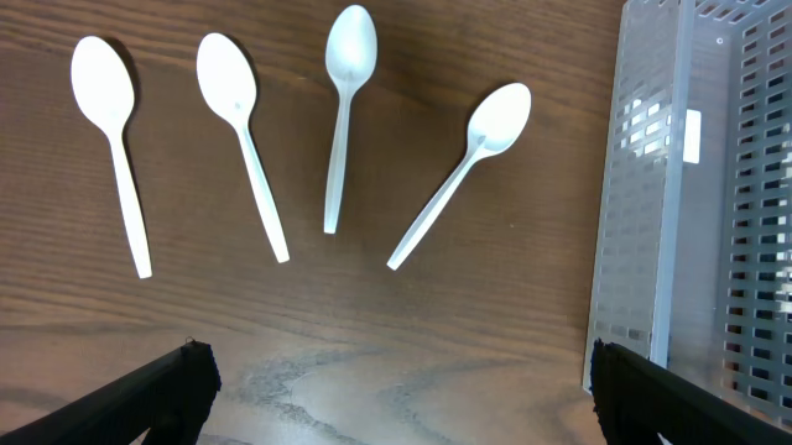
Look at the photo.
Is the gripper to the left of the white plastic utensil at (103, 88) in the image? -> No
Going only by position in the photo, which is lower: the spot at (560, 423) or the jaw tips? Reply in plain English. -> In the photo, the spot at (560, 423) appears lower than the jaw tips.
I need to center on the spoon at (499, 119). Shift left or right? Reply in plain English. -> With respect to the fingers, the spoon at (499, 119) is located on the right.
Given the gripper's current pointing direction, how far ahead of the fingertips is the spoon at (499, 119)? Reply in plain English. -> The axial distance from the jaws to the spoon at (499, 119) is 0.238 m.
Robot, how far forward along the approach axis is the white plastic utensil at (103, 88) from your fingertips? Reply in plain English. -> Along the gripper's pointing direction, the white plastic utensil at (103, 88) lies ahead of the fingertips by 0.221 m.
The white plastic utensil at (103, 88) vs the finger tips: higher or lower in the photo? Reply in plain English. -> The white plastic utensil at (103, 88) is higher in the photo.
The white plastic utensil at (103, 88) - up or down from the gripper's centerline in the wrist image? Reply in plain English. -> As shown by the wrist cam, the gripper reaches the white plastic utensil at (103, 88) in aim by moving up.
